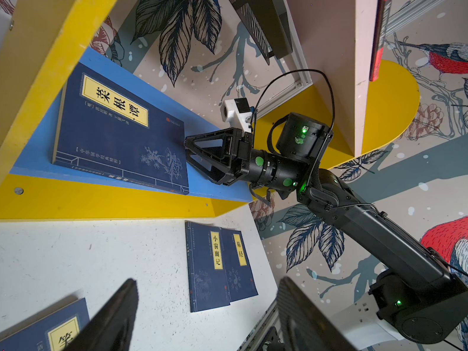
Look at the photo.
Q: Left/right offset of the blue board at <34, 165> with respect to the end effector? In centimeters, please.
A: Left by 15.4 centimetres
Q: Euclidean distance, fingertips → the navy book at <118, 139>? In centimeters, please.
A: 21.2 centimetres
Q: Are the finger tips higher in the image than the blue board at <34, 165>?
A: No
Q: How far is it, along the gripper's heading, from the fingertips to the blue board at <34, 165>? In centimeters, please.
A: 10.3 centimetres
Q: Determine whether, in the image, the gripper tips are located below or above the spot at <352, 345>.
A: Above
